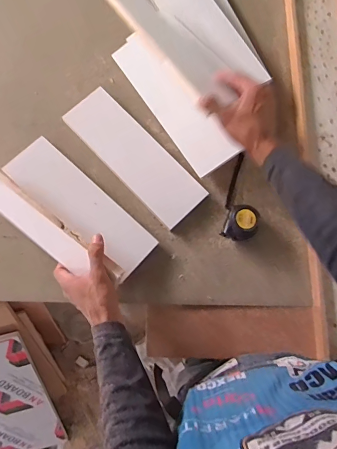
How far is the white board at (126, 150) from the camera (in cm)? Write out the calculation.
Edge pixels: (79, 103), (189, 213)
Actual span ≈ 29.9 cm
Apparent span = √((189 - 79)² + (213 - 103)²) = 156 px
Focal length ≈ 360 px
Distance = focal length × actual span / apparent span = 360 × 29.9 / 156 = 69.0 cm
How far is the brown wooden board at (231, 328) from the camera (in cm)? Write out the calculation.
Edge pixels: (146, 332), (315, 334)
Actual span ≈ 28.8 cm
Apparent span = √((315 - 146)² + (334 - 332)²) = 169 px
Distance = focal length × actual span / apparent span = 360 × 28.8 / 169 = 61.3 cm
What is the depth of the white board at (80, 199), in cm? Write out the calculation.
Edge pixels: (21, 152), (141, 262)
Actual span ≈ 30.1 cm
Apparent span = √((141 - 21)² + (262 - 152)²) = 163 px
Distance = focal length × actual span / apparent span = 360 × 30.1 / 163 = 66.5 cm
